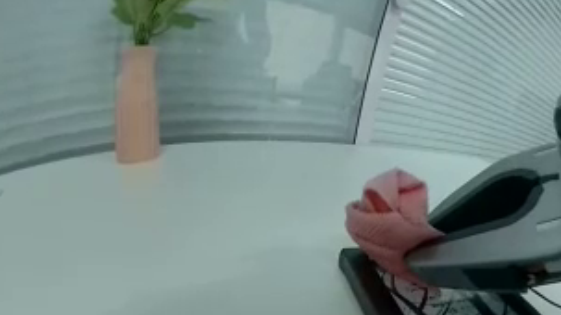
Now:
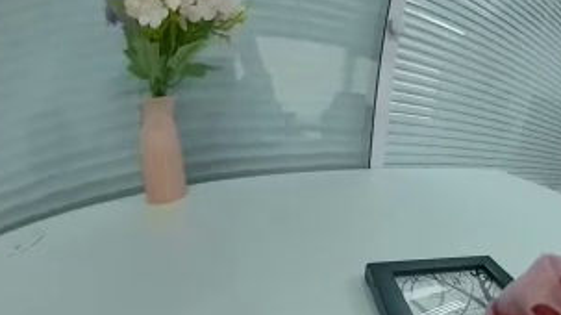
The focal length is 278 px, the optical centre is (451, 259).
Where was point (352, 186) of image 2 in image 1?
[334, 160]
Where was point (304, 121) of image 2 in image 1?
[285, 88]
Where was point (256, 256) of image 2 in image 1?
[230, 230]
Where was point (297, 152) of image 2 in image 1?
[278, 120]
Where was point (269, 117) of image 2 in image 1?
[252, 80]
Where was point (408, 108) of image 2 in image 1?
[400, 86]
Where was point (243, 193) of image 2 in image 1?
[218, 159]
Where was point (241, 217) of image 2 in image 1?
[215, 185]
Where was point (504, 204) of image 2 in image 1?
hidden
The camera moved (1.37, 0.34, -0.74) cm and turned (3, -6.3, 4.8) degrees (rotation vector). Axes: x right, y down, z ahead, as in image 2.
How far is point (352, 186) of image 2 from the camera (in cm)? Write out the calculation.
Match in image 1: (334, 160)
Lens distortion: too large to triangulate
Depth ≈ 41.5 cm
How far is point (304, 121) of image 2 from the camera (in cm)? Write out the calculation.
Match in image 1: (285, 88)
Lens distortion: too large to triangulate
Depth ≈ 42.4 cm
